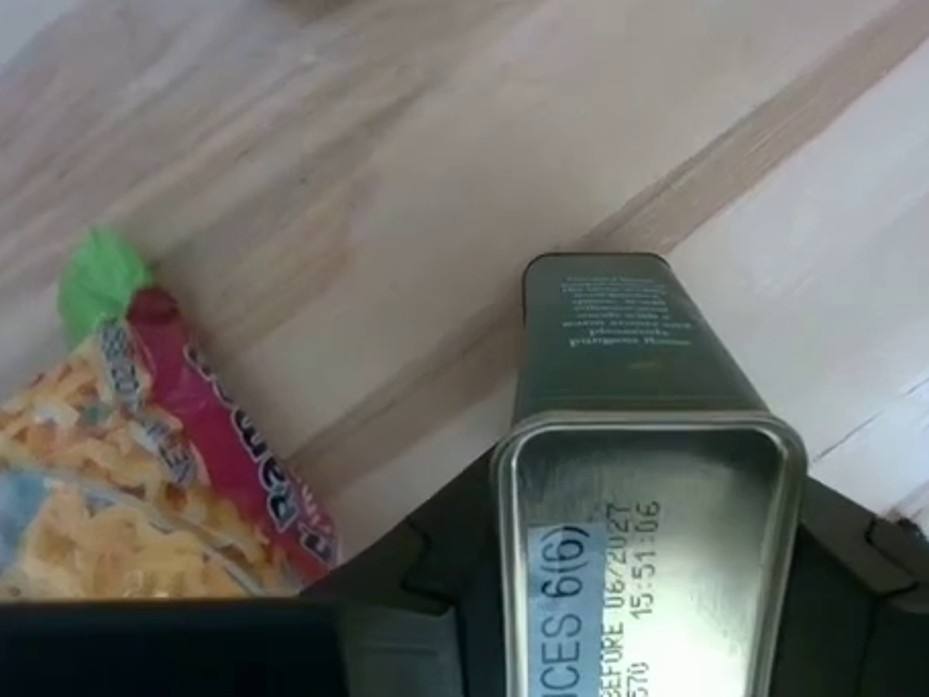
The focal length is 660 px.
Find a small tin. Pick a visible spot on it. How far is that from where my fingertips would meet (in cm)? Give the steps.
Where the fingertips would meet: pixel (625, 466), depth ≈ 11.0 cm
Small tin: pixel (648, 463), depth ≈ 6.9 cm
Ahead = object depth - fingertip depth = 6.9 - 11.0 = -4.1 cm
Right of the fingertips ≈ -0.1 cm
Down from the fingertips ≈ -0.7 cm
Straight-line distance = √(ahead² + right² + down²) = √((-4.1)² + (-0.1)² + (-0.7)²) = 4.2 cm
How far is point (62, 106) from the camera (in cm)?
11.7
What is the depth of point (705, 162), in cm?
14.8
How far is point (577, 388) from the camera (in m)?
0.074
